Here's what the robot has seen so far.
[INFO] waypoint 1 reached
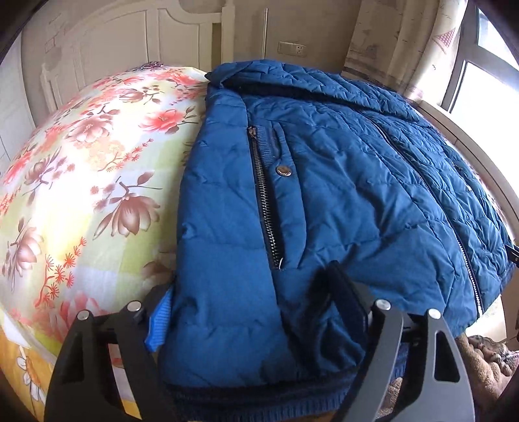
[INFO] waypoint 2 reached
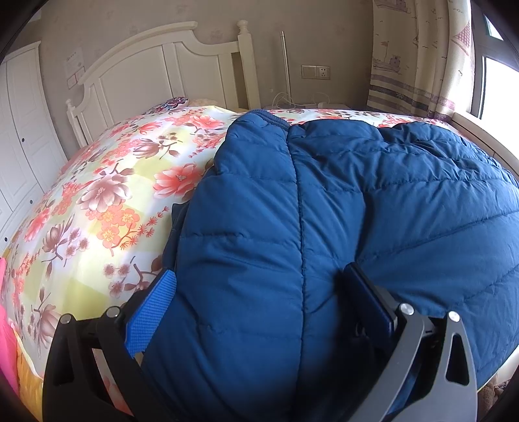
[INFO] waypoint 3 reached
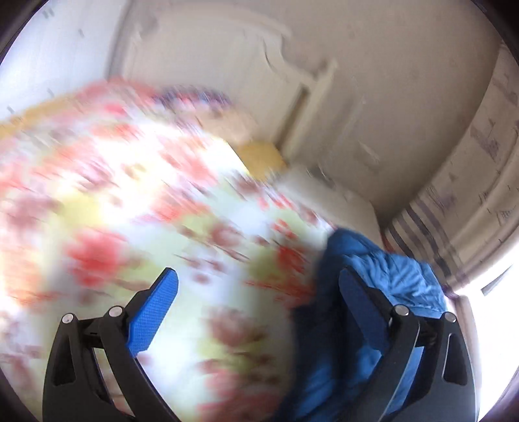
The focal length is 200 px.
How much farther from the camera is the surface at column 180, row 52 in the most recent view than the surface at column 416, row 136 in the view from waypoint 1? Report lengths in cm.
61.8 cm
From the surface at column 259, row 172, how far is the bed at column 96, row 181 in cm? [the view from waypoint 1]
17.6 cm
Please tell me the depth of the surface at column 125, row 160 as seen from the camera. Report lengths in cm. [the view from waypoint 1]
19.5 cm
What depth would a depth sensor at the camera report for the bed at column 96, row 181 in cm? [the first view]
16.2 cm
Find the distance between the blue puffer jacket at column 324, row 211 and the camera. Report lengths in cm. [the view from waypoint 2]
12.4 cm
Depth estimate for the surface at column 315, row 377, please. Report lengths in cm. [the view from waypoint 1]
7.1 cm
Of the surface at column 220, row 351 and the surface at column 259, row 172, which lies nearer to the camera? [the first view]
The surface at column 220, row 351
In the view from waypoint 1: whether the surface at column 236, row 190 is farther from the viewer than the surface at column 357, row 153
No
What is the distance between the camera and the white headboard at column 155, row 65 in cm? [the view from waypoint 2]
84.9 cm
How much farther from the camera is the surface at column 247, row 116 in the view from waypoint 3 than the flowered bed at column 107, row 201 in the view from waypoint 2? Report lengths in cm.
73.8 cm
